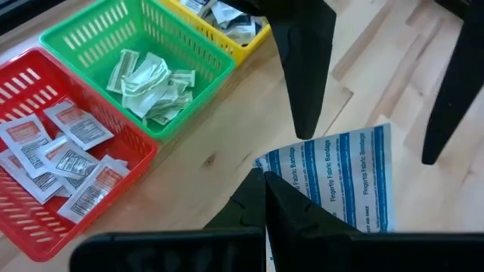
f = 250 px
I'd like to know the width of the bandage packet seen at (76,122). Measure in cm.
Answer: 3 cm
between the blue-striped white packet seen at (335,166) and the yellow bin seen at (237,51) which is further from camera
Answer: The yellow bin
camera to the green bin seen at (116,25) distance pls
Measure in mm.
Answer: 275 mm
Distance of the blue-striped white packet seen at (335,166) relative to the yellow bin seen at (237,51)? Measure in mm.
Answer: 187 mm
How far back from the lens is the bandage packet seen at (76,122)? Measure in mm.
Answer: 248 mm
